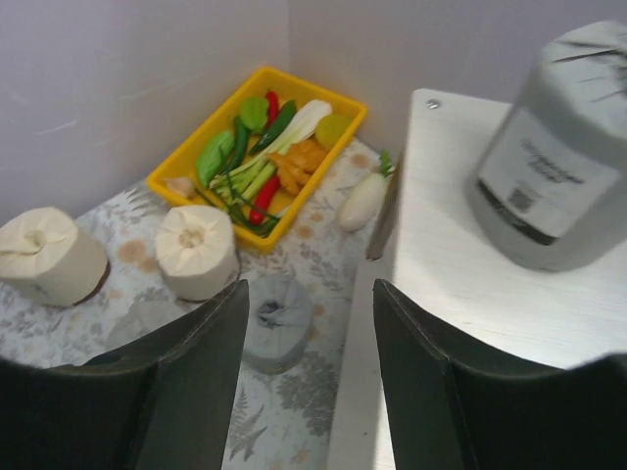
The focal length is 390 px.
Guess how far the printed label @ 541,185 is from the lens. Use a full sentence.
The printed label @ 541,185 sits 21.5 centimeters from the camera.

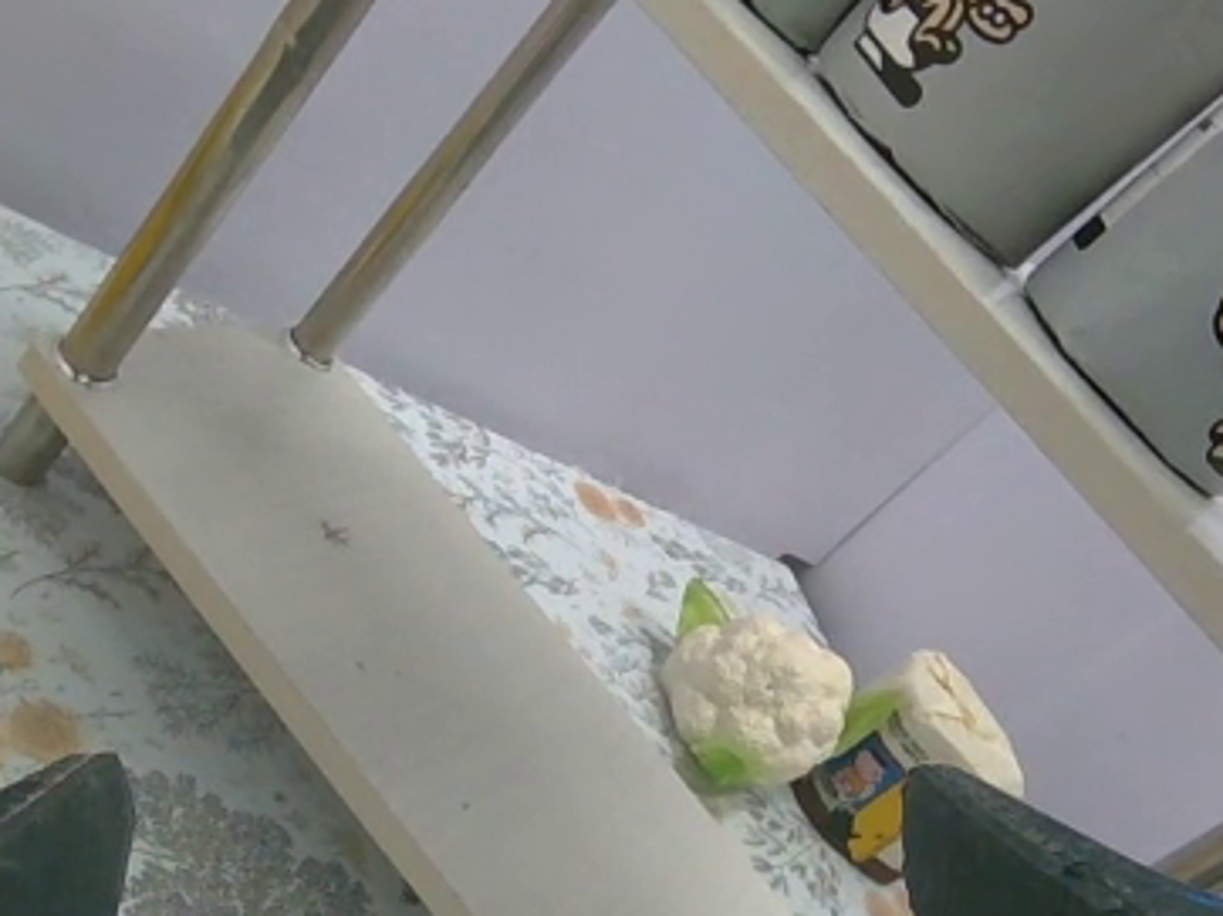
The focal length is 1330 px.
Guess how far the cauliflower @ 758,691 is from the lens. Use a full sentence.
The cauliflower @ 758,691 sits 80.7 centimeters from the camera.

